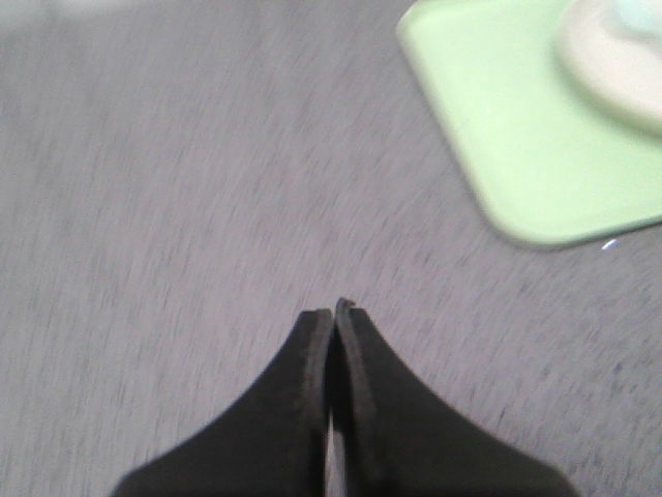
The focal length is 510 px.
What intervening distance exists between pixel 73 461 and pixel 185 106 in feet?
0.90

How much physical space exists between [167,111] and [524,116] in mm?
278

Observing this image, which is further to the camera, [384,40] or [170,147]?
[384,40]

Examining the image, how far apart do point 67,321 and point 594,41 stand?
1.383ft

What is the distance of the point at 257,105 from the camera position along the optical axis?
16.10 inches

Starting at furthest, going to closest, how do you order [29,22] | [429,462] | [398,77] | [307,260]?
[29,22] > [398,77] > [307,260] > [429,462]

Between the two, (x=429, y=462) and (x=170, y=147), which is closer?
(x=429, y=462)

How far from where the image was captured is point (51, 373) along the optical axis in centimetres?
27.8

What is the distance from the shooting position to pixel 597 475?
0.698ft

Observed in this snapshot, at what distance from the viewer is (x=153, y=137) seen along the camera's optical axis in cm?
39.9

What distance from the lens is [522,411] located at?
233 mm

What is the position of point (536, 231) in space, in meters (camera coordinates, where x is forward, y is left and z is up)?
(0.282, -0.113, -0.003)

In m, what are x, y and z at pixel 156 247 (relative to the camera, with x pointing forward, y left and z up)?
(0.325, 0.112, -0.014)

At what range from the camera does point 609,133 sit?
335mm

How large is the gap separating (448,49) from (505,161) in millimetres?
136

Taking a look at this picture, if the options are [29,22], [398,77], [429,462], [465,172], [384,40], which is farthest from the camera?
[29,22]

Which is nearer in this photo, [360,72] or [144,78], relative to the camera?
[360,72]

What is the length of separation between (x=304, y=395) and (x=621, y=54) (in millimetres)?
406

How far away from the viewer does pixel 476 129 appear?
1.165 feet

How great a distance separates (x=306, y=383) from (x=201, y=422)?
0.19 meters

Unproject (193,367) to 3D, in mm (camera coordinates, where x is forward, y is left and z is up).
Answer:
(269, 73, -75)

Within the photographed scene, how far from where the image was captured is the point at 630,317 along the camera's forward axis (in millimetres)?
255

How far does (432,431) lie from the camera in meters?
0.07
